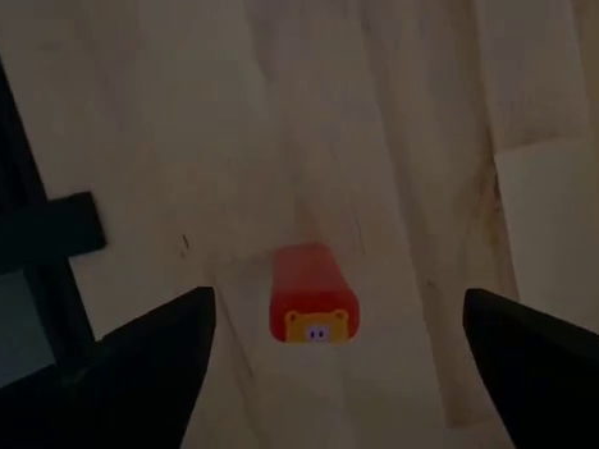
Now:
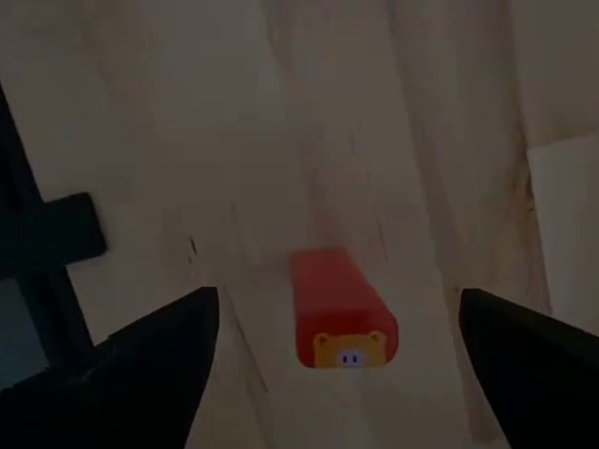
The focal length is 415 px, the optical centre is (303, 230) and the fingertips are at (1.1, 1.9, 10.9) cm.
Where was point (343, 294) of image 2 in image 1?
[314, 279]
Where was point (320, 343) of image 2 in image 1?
[291, 320]
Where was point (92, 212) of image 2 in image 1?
[94, 210]
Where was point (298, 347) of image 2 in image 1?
[271, 323]
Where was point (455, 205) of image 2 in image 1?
[427, 205]
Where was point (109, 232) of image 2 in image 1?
[108, 228]
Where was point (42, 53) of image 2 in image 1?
[49, 60]
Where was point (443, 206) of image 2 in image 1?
[416, 207]
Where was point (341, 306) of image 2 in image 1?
[310, 288]
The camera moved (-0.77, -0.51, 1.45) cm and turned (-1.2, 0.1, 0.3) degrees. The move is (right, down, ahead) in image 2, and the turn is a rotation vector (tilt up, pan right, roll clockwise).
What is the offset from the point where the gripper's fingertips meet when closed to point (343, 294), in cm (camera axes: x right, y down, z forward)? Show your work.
In image 1: (314, 279)
Lens distortion: small
With the camera's turn undone = (314, 279) rotated by (1.2, -0.1, -0.3) degrees = (313, 270)
Disparity in x = 313 - 343 = -30 px
Pixels from centre = 313 - 303 = 10 px
Depth = (focal length * move right - pixels from centre * move ahead) / disparity = (415 * (-0.77) - 10 * 1.45) / (-30) = (-319.55 - 14.5) / (-30) = -334.05 / (-30) = 11.1 cm
Right of the camera = (x - centre x) * depth / focal length = (343 - 303) * 11.1 / 415 = 1.1 cm
Down from the camera = (y - centre y) * depth / focal length = (294 - 230) * 11.1 / 415 = 1.7 cm
Offset = (right, down, depth) - fingertips = (1.1, 1.7, 11.1) - (1.1, 1.9, 10.9) = (0.0, -0.2, 0.2) cm
Between the fingers? yes
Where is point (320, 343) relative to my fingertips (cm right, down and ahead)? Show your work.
In image 1: (291, 320)
Lens distortion: small
With the camera's turn undone = (291, 320) rotated by (1.2, -0.1, -0.3) degrees = (291, 311)
Disparity in y = 311 - 343 = -32 px
Pixels from centre = 311 - 230 = 81 px
Depth = (focal length * move down - pixels from centre * move ahead) / disparity = (415 * (-0.51) - 81 * 1.45) / (-32) = (-211.65 - 117.45) / (-32) = -329.1 / (-32) = 10.3 cm
Right of the camera = (x - centre x) * depth / focal length = (320 - 303) * 10.3 / 415 = 0.4 cm
Down from the camera = (y - centre y) * depth / focal length = (343 - 230) * 10.3 / 415 = 2.8 cm
Offset = (right, down, depth) - fingertips = (0.4, 2.8, 10.3) - (1.1, 1.9, 10.9) = (-0.7, 0.9, -0.6) cm
Between the fingers? yes
